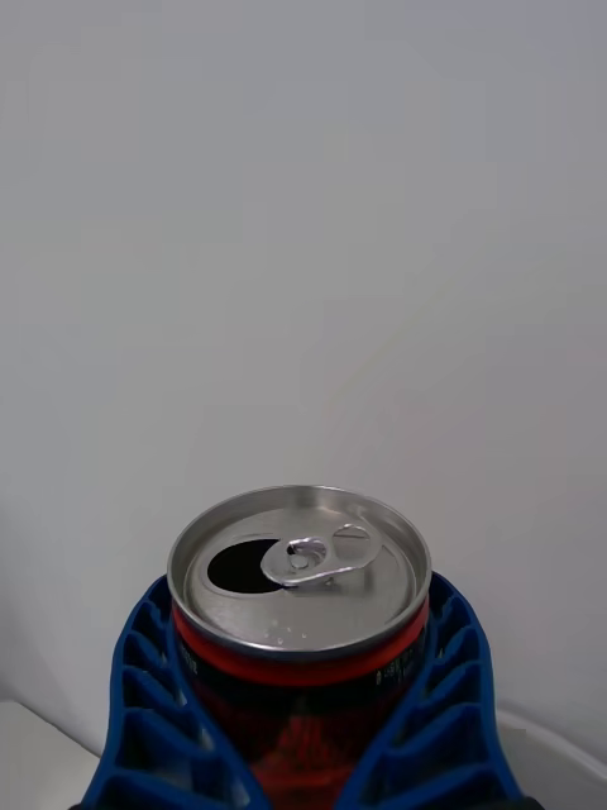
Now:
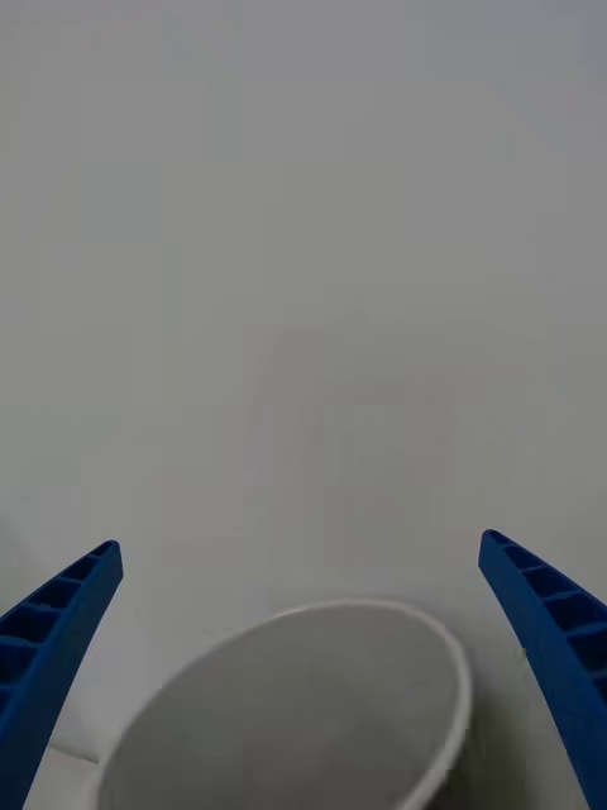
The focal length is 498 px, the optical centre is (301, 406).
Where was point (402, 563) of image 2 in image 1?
out of view
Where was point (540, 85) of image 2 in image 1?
out of view
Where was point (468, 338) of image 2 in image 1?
out of view
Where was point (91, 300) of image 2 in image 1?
[95, 152]
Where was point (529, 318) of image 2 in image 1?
out of view
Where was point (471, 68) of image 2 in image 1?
out of view
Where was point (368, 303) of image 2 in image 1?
out of view
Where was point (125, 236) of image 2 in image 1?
[163, 19]
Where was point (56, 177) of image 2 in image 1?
out of view
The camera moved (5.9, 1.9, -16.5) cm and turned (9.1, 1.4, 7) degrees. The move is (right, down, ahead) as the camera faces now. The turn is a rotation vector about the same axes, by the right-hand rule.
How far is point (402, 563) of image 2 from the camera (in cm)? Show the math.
Same point in image 1: out of view, so can't triangulate
Estimated depth ≈ 32.5 cm
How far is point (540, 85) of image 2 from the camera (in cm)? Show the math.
Same point in image 1: out of view, so can't triangulate
Estimated depth ≈ 22.6 cm
